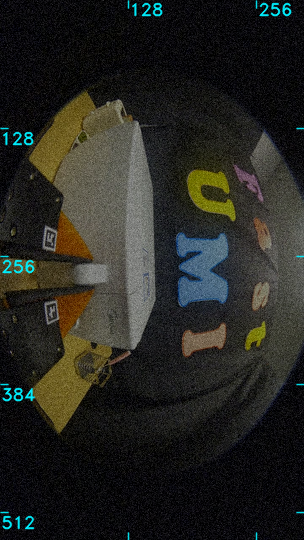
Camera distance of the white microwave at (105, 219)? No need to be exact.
14 centimetres.
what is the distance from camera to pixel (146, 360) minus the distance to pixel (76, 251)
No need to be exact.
48 centimetres.
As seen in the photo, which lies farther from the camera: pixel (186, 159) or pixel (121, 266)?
Pixel (186, 159).
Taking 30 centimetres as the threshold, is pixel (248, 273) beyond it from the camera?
Yes.
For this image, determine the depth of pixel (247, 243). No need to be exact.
56 centimetres.
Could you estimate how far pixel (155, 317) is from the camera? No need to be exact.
60 centimetres.
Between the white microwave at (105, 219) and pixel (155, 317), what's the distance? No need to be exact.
53 centimetres.
